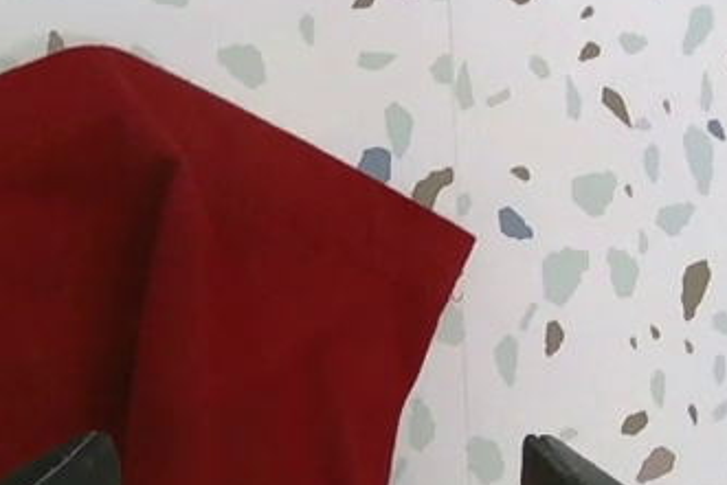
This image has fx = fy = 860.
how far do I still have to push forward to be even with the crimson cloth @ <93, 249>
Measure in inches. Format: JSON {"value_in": 3.2}
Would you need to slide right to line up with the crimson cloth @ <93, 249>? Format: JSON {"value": false}
